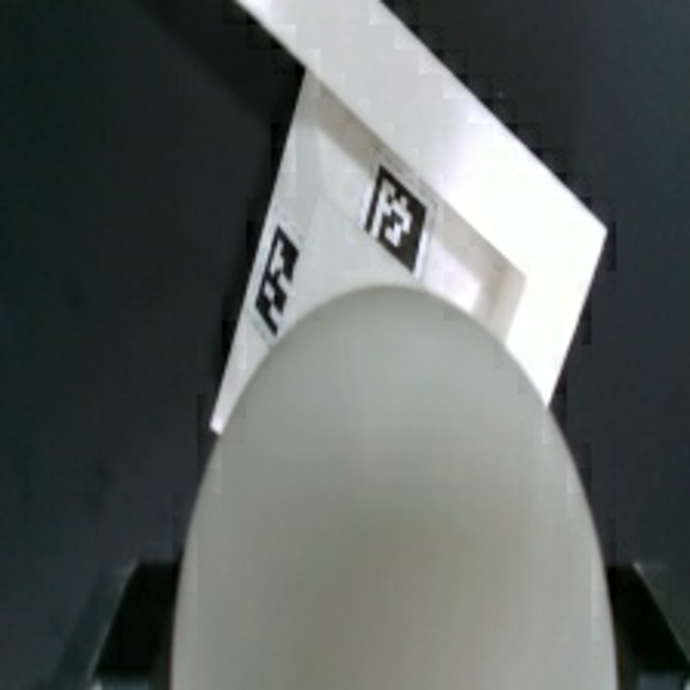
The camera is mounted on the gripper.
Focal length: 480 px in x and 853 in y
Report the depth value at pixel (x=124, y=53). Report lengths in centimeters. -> About 18.3 centimeters
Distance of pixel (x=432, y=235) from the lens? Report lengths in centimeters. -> About 18.1 centimeters
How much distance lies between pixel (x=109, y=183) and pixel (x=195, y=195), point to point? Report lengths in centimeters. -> About 3.3 centimeters
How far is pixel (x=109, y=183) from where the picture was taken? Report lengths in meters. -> About 0.190 meters
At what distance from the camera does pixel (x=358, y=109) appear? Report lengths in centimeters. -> About 15.8 centimeters
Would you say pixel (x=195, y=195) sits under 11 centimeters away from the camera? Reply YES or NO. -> NO
